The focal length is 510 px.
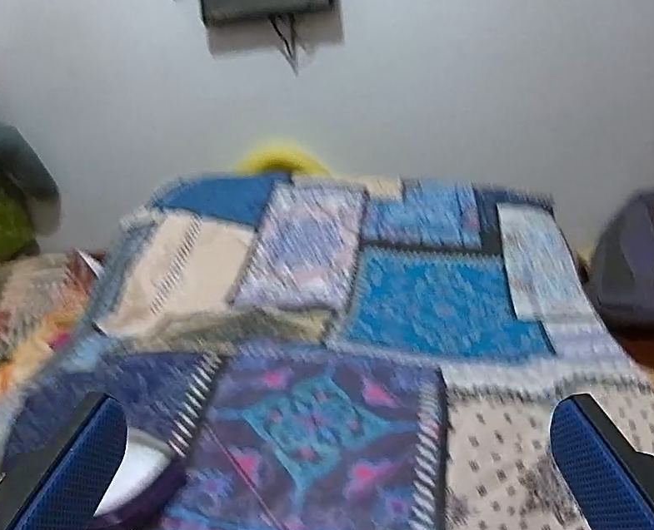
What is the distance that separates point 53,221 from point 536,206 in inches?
67.59

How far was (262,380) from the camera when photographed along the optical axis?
17.47 inches

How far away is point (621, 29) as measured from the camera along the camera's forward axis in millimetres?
1283

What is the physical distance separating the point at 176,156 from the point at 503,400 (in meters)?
1.478

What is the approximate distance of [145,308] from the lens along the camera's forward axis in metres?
0.701

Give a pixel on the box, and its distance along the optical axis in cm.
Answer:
[138,494], 31.6 cm

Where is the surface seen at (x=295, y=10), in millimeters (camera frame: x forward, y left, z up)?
(1347, 93, 730)

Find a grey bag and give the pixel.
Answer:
[638,261]

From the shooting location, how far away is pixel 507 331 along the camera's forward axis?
624 millimetres

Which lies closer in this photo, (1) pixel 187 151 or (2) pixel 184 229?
(2) pixel 184 229

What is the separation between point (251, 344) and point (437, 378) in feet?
0.611

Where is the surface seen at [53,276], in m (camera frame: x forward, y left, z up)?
(1.112, 0.655, -0.030)

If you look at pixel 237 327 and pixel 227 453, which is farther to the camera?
pixel 237 327

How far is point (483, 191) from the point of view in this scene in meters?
0.888

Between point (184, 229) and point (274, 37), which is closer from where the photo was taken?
point (184, 229)

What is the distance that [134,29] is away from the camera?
1.469 metres

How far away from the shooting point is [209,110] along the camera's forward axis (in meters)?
1.566

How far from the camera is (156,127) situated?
1609 millimetres

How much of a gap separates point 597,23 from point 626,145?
0.407m
